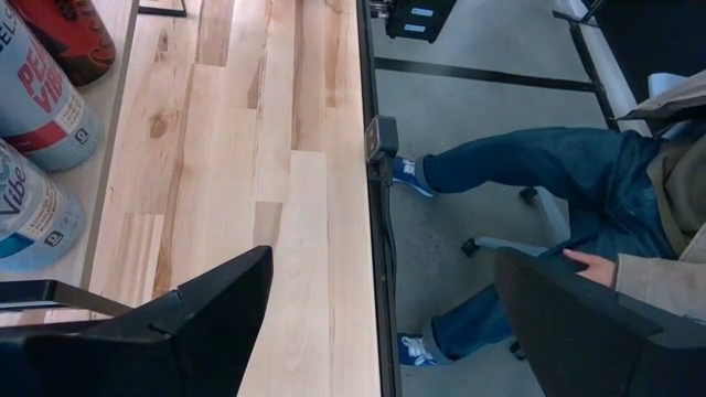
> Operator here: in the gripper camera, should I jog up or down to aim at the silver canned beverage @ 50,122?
up
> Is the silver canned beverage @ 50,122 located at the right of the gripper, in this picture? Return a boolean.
false
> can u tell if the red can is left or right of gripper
left
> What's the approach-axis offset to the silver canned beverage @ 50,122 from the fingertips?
0.109 m
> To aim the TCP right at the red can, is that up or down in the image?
up
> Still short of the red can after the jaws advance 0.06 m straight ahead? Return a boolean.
true
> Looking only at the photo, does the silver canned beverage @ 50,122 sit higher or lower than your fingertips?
higher
